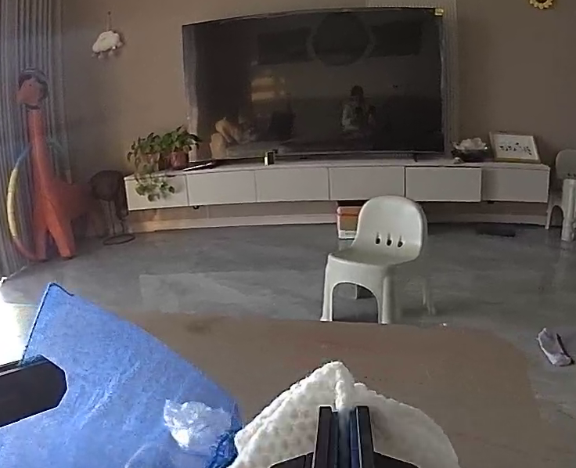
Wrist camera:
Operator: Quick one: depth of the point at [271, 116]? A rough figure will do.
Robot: 2.9 m
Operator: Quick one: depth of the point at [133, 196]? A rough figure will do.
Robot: 3.1 m
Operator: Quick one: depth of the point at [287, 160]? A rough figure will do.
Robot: 2.9 m
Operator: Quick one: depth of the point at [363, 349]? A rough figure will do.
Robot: 0.7 m
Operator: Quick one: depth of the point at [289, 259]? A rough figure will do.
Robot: 2.5 m
